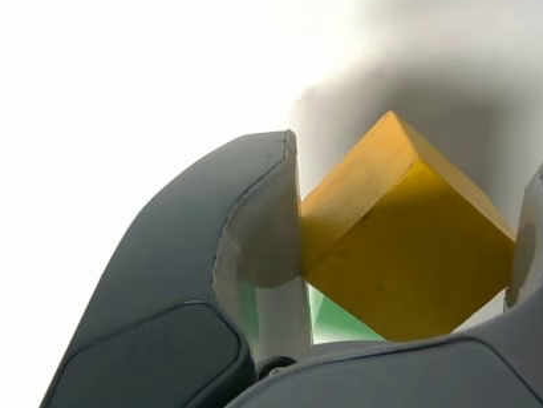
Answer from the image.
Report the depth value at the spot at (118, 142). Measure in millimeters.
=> 242 millimeters
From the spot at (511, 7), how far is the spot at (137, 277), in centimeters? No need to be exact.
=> 19 centimeters
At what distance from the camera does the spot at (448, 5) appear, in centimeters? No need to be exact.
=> 20 centimeters
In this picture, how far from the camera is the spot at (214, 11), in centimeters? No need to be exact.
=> 21 centimeters
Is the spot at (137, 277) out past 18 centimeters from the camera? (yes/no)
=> No
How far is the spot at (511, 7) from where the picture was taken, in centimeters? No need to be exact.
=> 20 centimeters
